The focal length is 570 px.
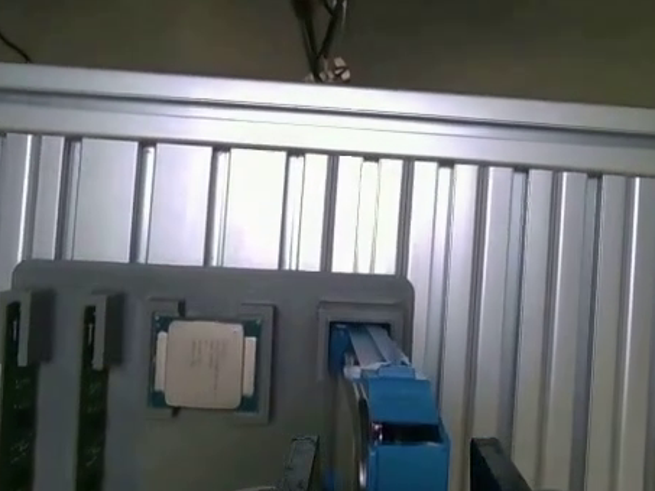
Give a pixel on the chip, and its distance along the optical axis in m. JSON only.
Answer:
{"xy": [207, 361], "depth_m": 0.277}

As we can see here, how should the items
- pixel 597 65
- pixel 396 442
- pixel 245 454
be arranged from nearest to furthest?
1. pixel 396 442
2. pixel 245 454
3. pixel 597 65

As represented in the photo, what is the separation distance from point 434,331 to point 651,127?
160 mm

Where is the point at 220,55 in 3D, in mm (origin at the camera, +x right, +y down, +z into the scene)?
(-210, -375, 1119)

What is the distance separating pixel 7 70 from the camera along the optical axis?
30.1 cm

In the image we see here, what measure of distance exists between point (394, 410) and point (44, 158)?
0.819 ft

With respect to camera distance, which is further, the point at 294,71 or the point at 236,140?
the point at 294,71

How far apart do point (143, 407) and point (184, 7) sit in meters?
1.017

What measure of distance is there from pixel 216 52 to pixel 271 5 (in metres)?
0.145

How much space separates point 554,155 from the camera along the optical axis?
29.7 centimetres

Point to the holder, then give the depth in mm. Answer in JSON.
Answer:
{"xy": [207, 296], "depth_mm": 292}

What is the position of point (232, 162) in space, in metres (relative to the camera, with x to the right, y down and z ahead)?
(-0.050, -0.044, 0.301)

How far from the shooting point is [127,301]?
291 mm

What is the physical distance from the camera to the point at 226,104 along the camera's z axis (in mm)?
302

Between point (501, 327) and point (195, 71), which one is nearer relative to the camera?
point (501, 327)

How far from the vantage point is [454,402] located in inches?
11.66

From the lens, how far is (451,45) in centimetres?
111.4

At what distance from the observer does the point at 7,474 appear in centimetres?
27.2

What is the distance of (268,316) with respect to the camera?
283 mm

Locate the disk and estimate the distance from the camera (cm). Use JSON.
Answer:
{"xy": [398, 449], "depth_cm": 13.7}
